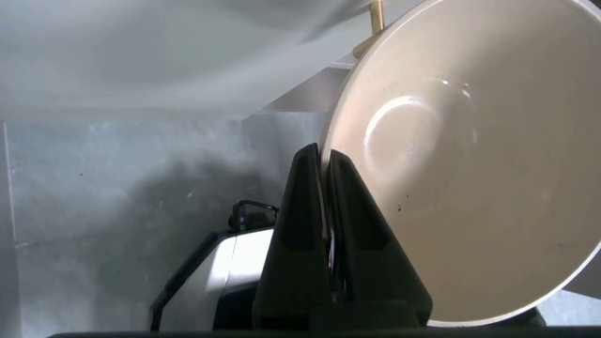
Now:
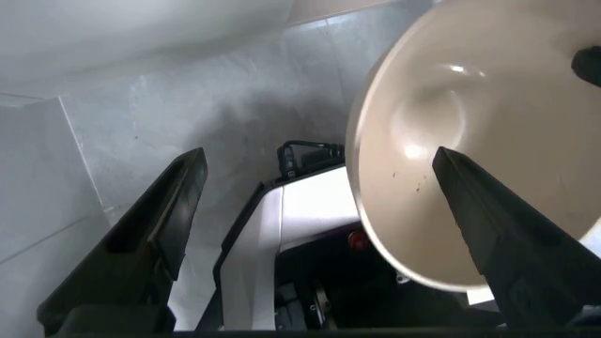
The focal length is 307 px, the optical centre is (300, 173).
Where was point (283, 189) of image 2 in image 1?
[235, 239]
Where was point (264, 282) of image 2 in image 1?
[204, 324]
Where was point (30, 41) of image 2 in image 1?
[99, 92]
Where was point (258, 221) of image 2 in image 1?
[210, 265]
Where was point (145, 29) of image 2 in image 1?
[176, 99]
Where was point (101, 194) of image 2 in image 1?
[19, 228]
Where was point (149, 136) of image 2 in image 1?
[96, 176]
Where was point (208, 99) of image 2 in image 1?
[164, 152]
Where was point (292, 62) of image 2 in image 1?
[244, 137]
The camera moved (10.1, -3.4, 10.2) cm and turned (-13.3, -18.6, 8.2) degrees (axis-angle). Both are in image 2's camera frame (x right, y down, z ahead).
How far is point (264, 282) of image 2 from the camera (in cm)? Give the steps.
In image 1: (204, 324)
Lens distortion: small
Without the rotation = (204, 324) rotated by (13.3, 18.6, -8.2) degrees = (325, 243)
Disparity in x = 325 − 264 = 61 px
Pixels from centre = 325 − 300 = 25 px
Depth = (focal length × move right − pixels from centre × move ahead) ÷ disparity = (307 × 10.1 − 25 × 10.2) ÷ 61 = (3100.7 − 255) ÷ 61 = 2845.7 ÷ 61 = 46.7 cm
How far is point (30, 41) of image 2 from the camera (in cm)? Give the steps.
In image 1: (99, 92)
Lens distortion: small
Without the rotation = (99, 92) rotated by (13.3, 18.6, -8.2) degrees = (198, 50)
Disparity in x = 198 − 30 = 168 px
Pixels from centre = 198 − 300 = -102 px
Depth = (focal length × move right − pixels from centre × move ahead) ÷ disparity = (307 × 10.1 − (-102) × 10.2) ÷ 168 = (3100.7 − (-1040.4)) ÷ 168 = 4141.1 ÷ 168 = 24.6 cm
